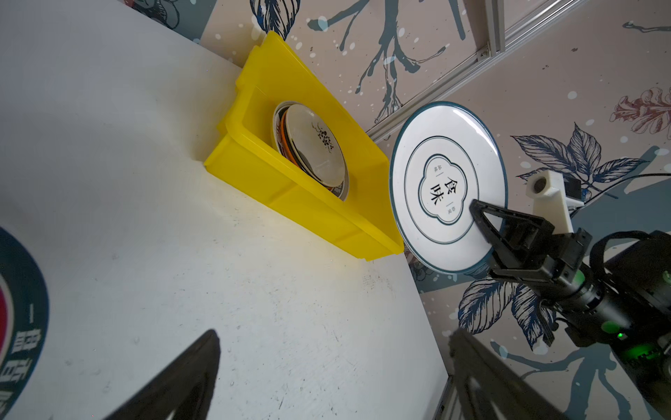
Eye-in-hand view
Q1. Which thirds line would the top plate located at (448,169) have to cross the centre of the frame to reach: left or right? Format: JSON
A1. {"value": "left"}

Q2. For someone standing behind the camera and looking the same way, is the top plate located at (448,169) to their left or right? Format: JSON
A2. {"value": "right"}

